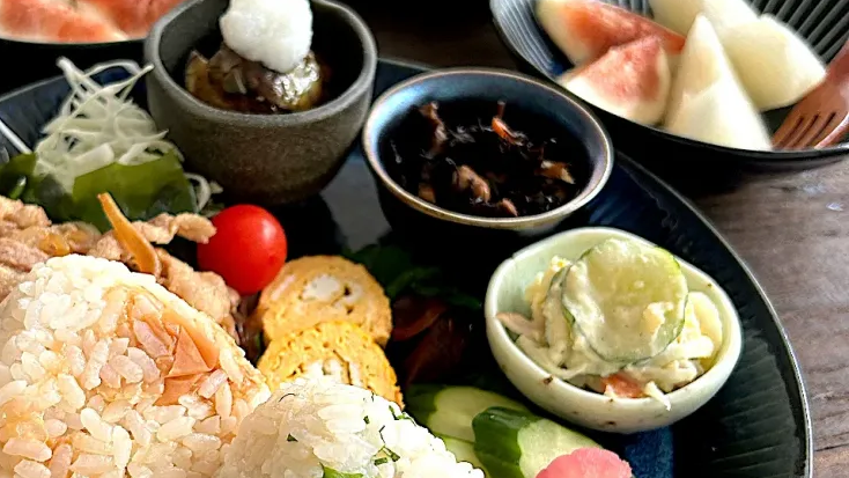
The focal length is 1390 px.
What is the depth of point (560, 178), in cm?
43.7
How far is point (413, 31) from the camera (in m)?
0.560
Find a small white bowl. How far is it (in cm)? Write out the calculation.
Location: (583, 397)
Edges: (488, 296), (716, 391)
Size in pixels = sqrt((716 - 488)^2 + (391 - 296)^2) = 247 px
Physical size ≈ 7.0 cm
Distance from the camera = focal length * physical size / size in pixels = 1390 * 7.0 / 247 = 39.4 cm
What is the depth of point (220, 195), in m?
0.446
